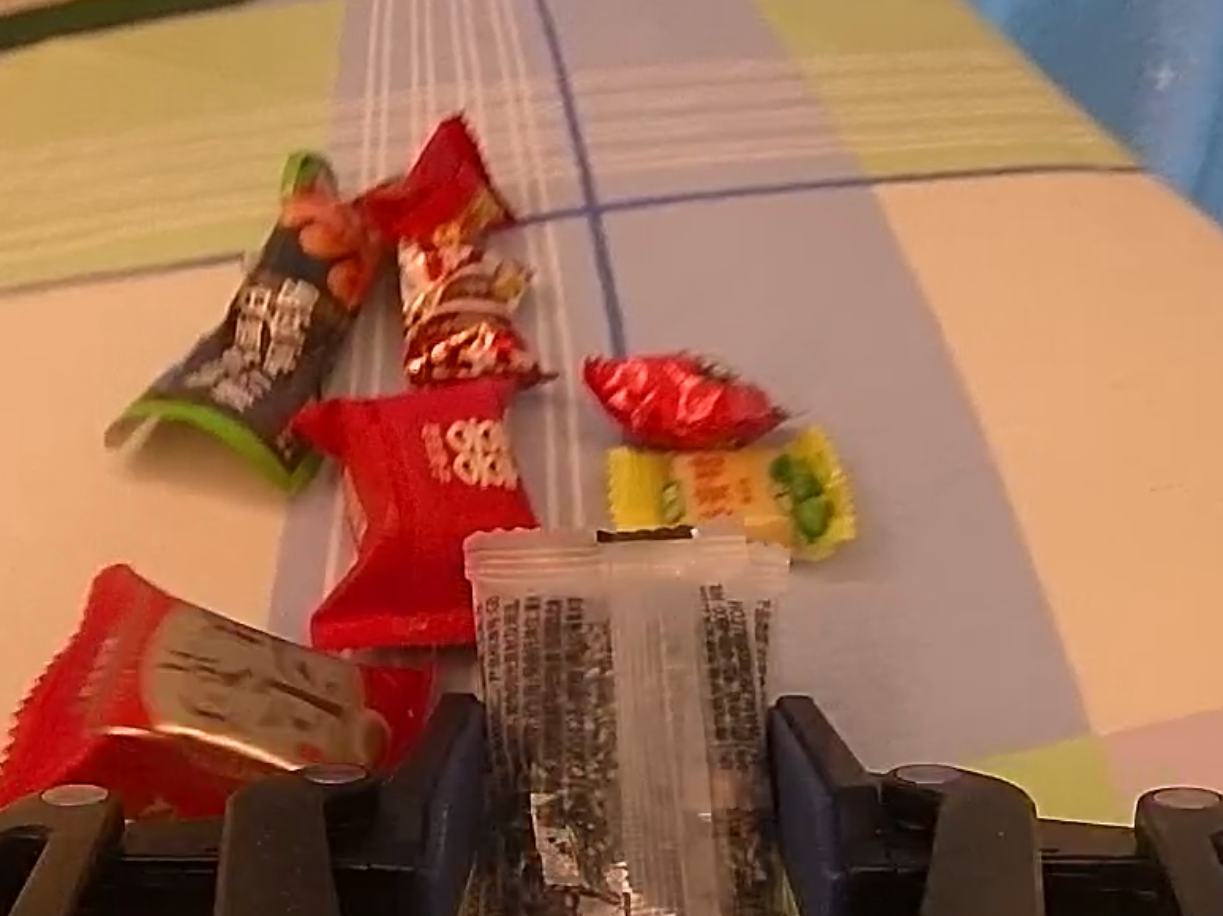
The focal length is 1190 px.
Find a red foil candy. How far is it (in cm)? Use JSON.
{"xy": [669, 398], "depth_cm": 23.7}
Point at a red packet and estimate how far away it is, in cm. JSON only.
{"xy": [168, 705], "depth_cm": 15.8}
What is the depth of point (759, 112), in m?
0.35
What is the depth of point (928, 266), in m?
0.29
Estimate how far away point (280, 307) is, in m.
0.26
